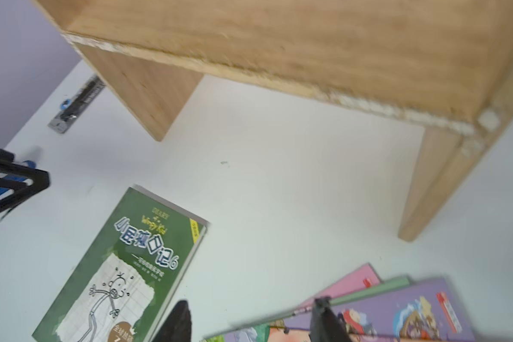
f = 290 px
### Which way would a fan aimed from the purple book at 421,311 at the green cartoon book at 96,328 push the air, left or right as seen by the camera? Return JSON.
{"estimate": "left"}

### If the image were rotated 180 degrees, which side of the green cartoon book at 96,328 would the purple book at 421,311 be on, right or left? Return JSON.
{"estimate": "left"}

